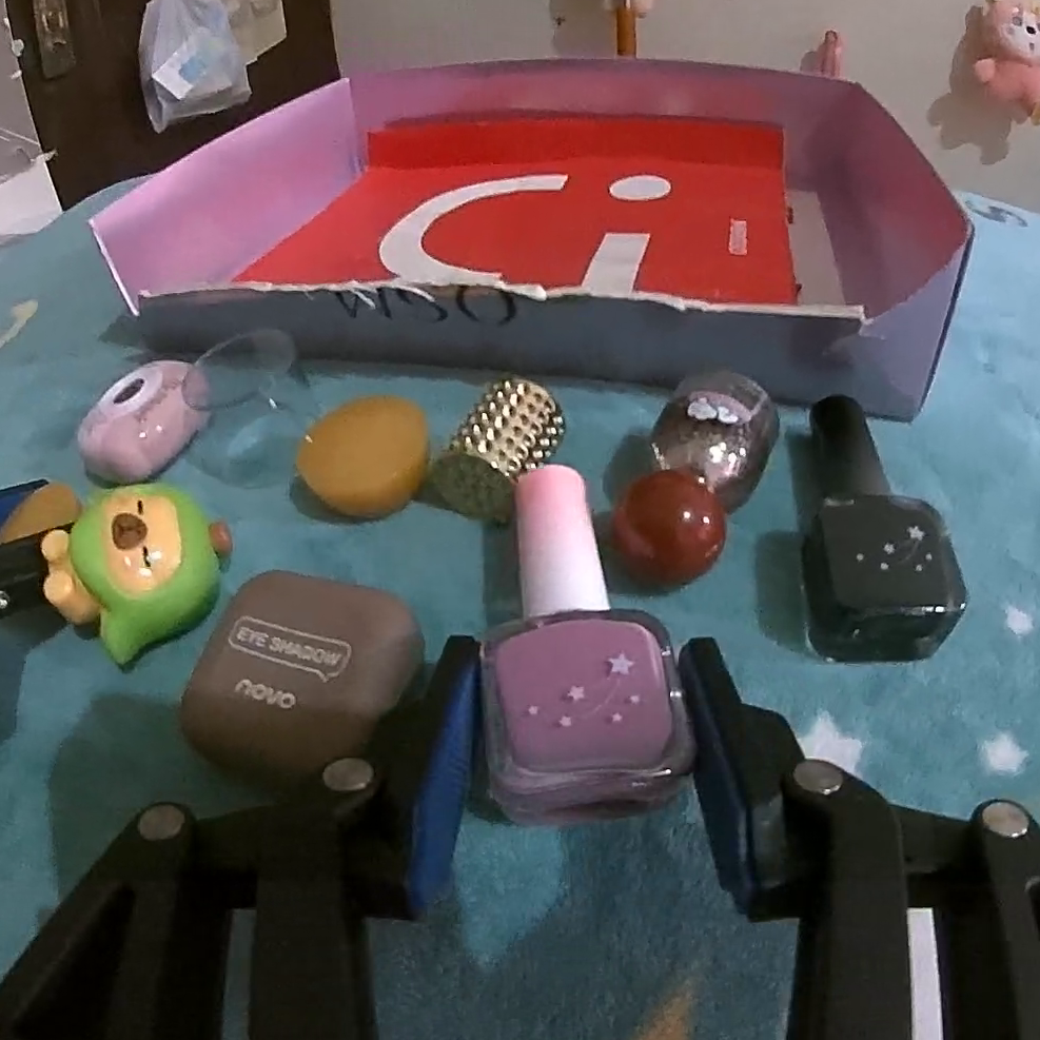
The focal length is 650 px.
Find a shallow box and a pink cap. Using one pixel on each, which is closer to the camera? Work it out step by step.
Shallow box: at (557, 336), depth ~ 18.6 cm
Pink cap: at (563, 547), depth ~ 13.0 cm
Compare the depths: 13.0 < 18.6
Answer: pink cap
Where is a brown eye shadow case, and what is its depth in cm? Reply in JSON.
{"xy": [299, 679], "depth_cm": 11.6}
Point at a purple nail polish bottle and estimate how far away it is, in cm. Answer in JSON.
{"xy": [579, 705], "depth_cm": 10.3}
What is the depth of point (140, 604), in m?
0.125
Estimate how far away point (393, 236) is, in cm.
29.2
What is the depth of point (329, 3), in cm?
105.6
